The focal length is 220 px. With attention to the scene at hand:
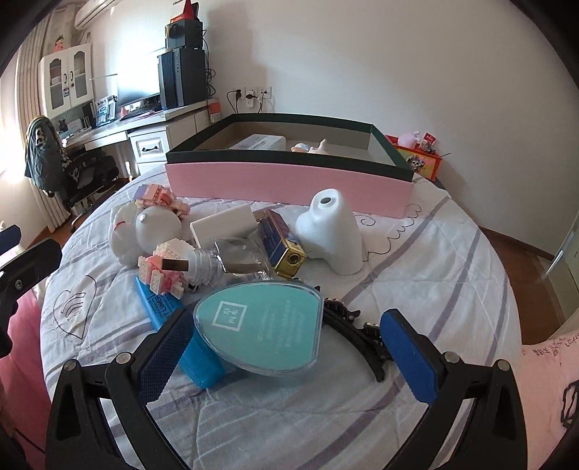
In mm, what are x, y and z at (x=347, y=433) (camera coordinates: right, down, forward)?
(33, 97, 83)

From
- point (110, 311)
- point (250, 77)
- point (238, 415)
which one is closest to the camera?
point (238, 415)

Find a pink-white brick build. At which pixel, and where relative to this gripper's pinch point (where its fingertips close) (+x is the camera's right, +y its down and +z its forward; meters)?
(163, 268), offset (-0.075, -0.024, -0.009)

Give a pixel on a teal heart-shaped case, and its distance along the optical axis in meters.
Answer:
(261, 325), 0.106 meters

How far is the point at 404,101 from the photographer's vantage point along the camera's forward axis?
3.207 ft

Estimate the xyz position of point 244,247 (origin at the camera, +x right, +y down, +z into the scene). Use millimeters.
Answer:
(-28, 0, 150)

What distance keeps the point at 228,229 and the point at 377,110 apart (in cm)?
134.4

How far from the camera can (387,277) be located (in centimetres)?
16.3

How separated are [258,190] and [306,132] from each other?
232 mm

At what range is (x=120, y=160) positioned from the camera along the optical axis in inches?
66.15

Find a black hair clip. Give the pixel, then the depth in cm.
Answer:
(358, 333), 12.3 cm

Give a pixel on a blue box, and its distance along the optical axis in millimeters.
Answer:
(203,365), 100 millimeters

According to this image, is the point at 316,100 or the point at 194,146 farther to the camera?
the point at 316,100

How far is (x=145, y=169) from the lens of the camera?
1030 millimetres

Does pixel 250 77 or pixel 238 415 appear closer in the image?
pixel 238 415

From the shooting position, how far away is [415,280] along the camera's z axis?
0.16 meters

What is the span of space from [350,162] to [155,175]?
285 mm

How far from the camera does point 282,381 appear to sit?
10.7cm

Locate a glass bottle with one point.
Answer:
(232, 260)

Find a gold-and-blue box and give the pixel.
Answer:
(282, 242)

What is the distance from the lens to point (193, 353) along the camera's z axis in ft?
0.34

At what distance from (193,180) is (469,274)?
310mm

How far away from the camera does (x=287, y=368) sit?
0.09 meters
